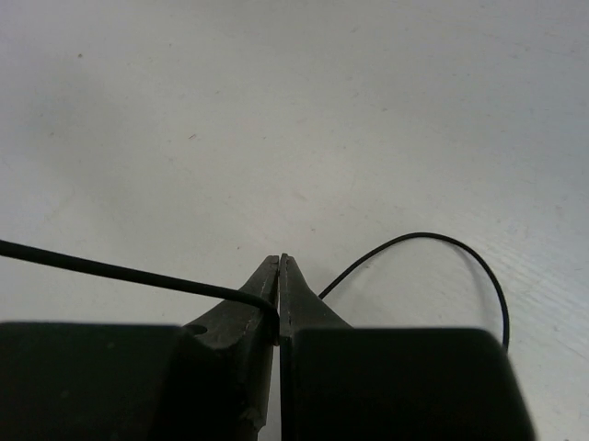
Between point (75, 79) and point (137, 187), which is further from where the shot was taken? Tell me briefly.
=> Point (75, 79) is the farther one.
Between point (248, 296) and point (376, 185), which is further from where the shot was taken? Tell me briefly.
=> Point (376, 185) is the farther one.
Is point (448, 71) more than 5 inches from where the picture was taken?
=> yes
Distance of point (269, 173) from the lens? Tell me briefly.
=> Its depth is about 9.3 inches.
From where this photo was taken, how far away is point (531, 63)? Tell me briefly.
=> About 8.9 inches from the camera.
